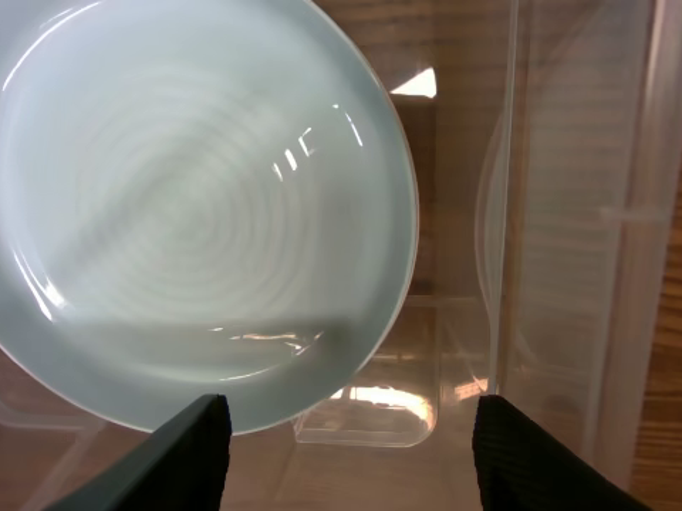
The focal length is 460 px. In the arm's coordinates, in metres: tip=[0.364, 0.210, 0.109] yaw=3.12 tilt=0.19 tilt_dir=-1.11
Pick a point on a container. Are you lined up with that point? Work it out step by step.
Container: pixel (539, 85)
Where the gripper would land: (365, 279)
Gap right in the picture ≈ 0.066 m
Gap up in the picture ≈ 0.075 m
Picture right, in the arm's axes = (cos(yaw), sin(yaw)) = (cos(3.12), sin(3.12)) = (-1.000, 0.022)
Picture up, in the arm's axes = (-sin(yaw), cos(yaw)) = (-0.022, -1.000)
Move = gap right × picture right + gap up × picture up = 0.066 × (-1.000, 0.022) + 0.075 × (-0.022, -1.000) = (-0.068, -0.074) m
Target = tip + move = (0.364, 0.210) + (-0.068, -0.074) = (0.296, 0.136) m
Length of the move = √((-0.068)² + (-0.074)²) = 0.100 m
Lined up (within 0.02 m)? 0.100 ≥ 0.02, so no
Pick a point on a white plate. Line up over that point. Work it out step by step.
White plate: pixel (169, 193)
Where the gripper would land: (365, 279)
Gap right in the picture ≈ -0.084 m
Gap up in the picture ≈ 0.031 m
Picture right, in the arm's axes = (cos(yaw), sin(yaw)) = (cos(3.12), sin(3.12)) = (-1.000, 0.022)
Picture up, in the arm's axes = (-sin(yaw), cos(yaw)) = (-0.022, -1.000)
Move = gap right × picture right + gap up × picture up = -0.084 × (-1.000, 0.022) + 0.031 × (-0.022, -1.000) = (0.083, -0.033) m
Target = tip + move = (0.364, 0.210) + (0.083, -0.033) = (0.447, 0.177) m
Length of the move = √(0.083² + (-0.033)²) = 0.089 m
Lined up already (within 0.02 m)? 0.089 ≥ 0.02, so no
